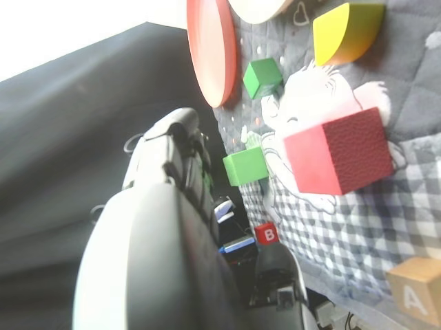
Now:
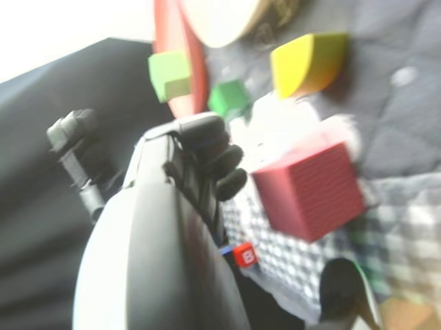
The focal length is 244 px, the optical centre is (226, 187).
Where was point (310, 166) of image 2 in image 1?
[343, 125]
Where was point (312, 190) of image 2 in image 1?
[344, 147]
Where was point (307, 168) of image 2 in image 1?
[340, 127]
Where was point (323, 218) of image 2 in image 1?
[353, 173]
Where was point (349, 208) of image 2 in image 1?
[378, 168]
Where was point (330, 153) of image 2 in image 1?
[362, 116]
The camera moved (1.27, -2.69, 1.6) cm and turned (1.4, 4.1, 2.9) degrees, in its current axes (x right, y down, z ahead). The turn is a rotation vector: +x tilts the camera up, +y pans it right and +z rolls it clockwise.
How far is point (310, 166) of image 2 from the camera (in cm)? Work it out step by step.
In image 1: (343, 125)
Lens distortion: too large to triangulate
Depth by eye ≈ 14.1 cm
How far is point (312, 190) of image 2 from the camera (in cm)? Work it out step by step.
In image 1: (344, 147)
Lens distortion: small
Without the rotation = (344, 147) rotated by (-1.4, -4.1, -2.9) degrees = (321, 149)
Parallax in y = 149 − 190 = -41 px
Pixels from centre = 149 − 187 = -38 px
Depth = (focal length × move down − pixels from centre × move ahead) / parallax = (244 × (-2.69) − (-38) × 1.6) / (-41) = (-656.36 − (-60.8)) / (-41) = -595.56 / (-41) = 14.5 cm
